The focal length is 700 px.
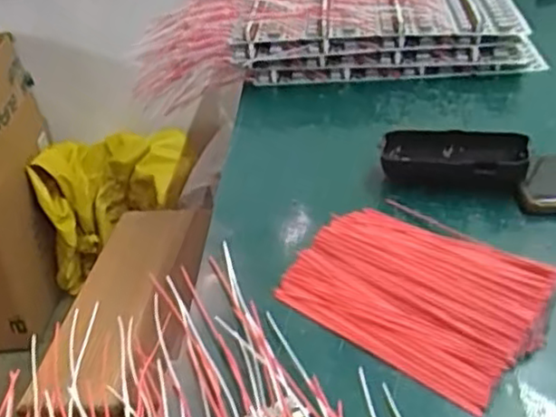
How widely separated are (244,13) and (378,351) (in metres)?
0.504

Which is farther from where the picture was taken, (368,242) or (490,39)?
(490,39)

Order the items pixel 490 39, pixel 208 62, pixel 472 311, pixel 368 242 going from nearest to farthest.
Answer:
1. pixel 472 311
2. pixel 368 242
3. pixel 490 39
4. pixel 208 62

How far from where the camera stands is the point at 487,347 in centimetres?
37.4

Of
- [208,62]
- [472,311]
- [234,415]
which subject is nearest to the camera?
[234,415]

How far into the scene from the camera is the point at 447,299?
40.2 centimetres

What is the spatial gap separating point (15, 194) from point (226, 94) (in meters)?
0.474

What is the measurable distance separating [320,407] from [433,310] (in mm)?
103

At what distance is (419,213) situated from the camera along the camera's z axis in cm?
50.0

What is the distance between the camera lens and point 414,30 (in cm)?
69.1

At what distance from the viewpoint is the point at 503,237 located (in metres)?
0.479

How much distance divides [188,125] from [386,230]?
3.507 ft

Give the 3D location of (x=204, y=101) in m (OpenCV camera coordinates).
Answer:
(-0.151, -0.216, 1.427)

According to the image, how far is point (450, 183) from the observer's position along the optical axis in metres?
0.528

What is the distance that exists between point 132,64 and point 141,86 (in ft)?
1.853

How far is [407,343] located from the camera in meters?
0.384

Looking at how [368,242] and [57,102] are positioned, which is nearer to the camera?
[368,242]

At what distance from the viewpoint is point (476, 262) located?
42.2 centimetres

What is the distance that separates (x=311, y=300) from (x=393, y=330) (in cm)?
5.5

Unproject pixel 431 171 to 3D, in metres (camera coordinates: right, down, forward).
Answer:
(0.114, -0.027, 0.524)

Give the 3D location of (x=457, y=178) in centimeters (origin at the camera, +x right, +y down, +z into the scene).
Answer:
(13.3, -2.2, 52.2)

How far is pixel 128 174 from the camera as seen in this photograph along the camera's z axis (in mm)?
1507

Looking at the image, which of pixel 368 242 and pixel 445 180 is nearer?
pixel 368 242
